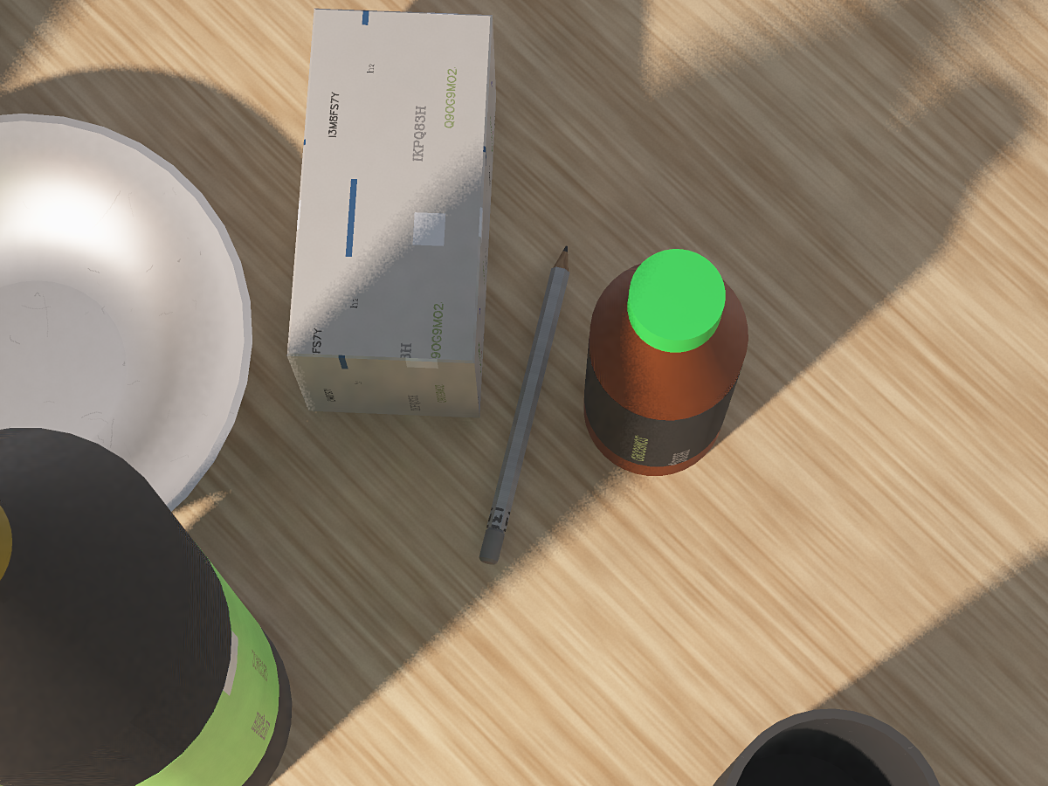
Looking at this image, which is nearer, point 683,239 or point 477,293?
point 477,293

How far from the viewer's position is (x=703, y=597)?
0.755m

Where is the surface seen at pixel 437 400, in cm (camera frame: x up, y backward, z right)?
(-0.3, -75.2, -3.2)

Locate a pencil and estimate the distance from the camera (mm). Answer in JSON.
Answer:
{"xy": [525, 411], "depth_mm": 767}

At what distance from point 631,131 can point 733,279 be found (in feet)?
0.234

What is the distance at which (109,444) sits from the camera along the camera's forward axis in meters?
0.767

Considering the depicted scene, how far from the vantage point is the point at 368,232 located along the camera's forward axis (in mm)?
717

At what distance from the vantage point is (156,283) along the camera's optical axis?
0.779m

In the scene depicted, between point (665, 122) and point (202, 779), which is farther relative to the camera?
point (665, 122)

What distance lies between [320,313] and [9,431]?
0.194 metres

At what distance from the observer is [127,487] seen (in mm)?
518

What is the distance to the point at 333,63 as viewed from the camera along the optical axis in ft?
2.408

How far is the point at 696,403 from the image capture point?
67.8 cm

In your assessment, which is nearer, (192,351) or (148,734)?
(148,734)

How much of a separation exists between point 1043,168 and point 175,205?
1.085 ft

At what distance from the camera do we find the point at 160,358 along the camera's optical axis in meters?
0.775

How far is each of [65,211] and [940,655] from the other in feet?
1.194

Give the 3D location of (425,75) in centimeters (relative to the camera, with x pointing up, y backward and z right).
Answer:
(11.2, -73.3, -3.5)
